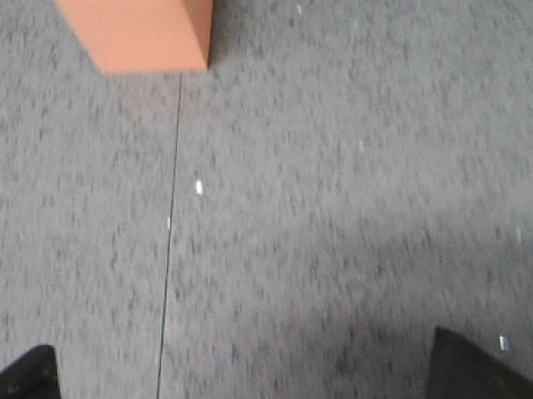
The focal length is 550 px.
How far do I shift left or right to line up with the orange cube, in cm? Count right as positive.

-5.0

in gripper frame, up/down to the orange cube, in cm? Use signs: + is up.

+7.0

The orange cube: how far in front of the fingers, along the direction the hand points, in cm?

18.5

